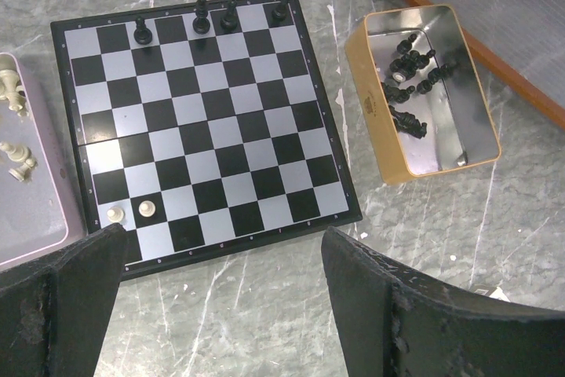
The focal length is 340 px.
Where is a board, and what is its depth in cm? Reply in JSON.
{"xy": [202, 123], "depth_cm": 36.3}
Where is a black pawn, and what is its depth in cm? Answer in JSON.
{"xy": [141, 33], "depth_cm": 36.3}
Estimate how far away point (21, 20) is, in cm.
37.4
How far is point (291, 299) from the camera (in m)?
0.362
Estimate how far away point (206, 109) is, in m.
0.367
